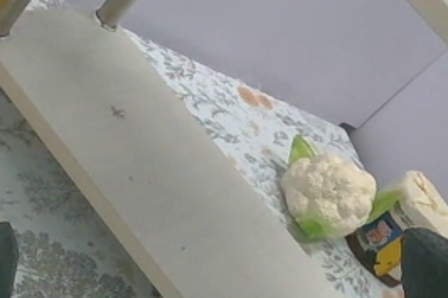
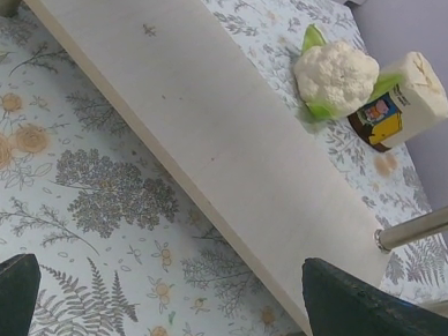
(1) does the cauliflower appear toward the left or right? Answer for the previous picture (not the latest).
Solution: right
